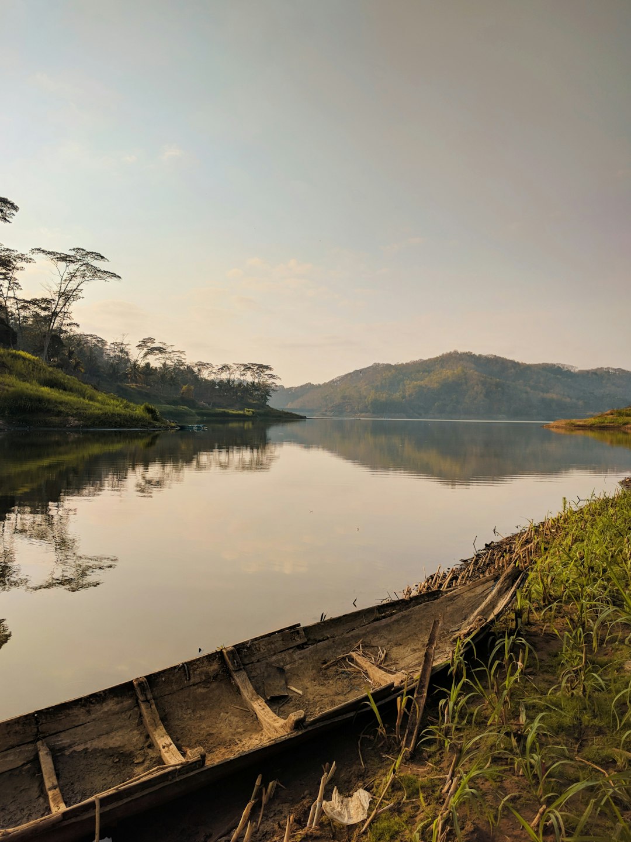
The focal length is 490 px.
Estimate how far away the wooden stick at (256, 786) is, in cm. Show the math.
Edges: (261, 774), (253, 800)
Real span ≈ 21.4 cm
Span in the image = √((261 - 253)² + (800 - 774)²) = 27 px
Distance = focal length × real span / span in the image = 490 × 21.4 / 27 = 388.4 cm
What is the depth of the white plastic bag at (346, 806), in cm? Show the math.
Edges: (322, 806), (369, 806)
Real span ≈ 35.5 cm
Span in the image = 369 - 322 = 47 px
Distance = focal length × real span / span in the image = 490 × 35.5 / 47 = 370.1 cm
